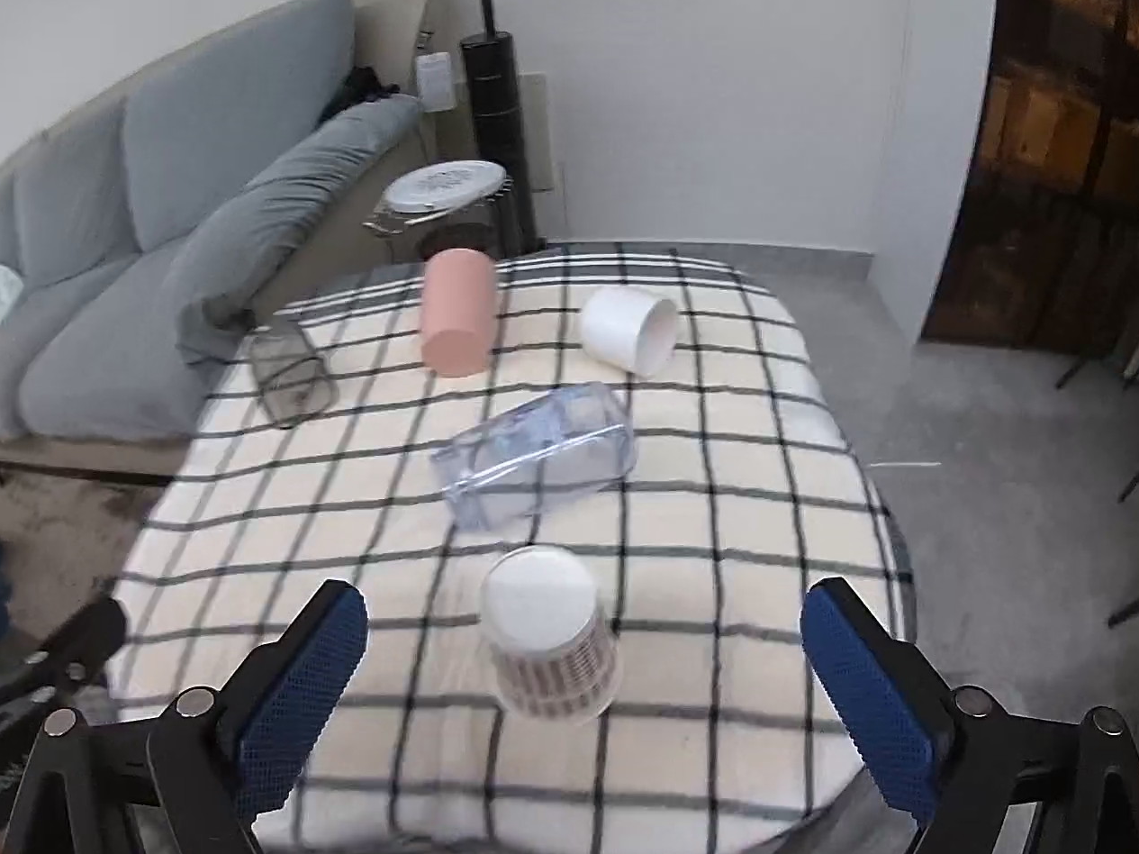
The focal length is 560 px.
How wide is the white cup at (628, 325) from the gripper's point of view, in inches? Roughly 3.4 inches
To pick up the pink cup at (457, 296), how wide is it across, in inches? Roughly 2.6 inches
distance camera the pink cup at (457, 296)
I need it in inches. Roughly 18.5 inches
i need the depth for the white cup at (628, 325)
I need it in inches. Roughly 16.9 inches
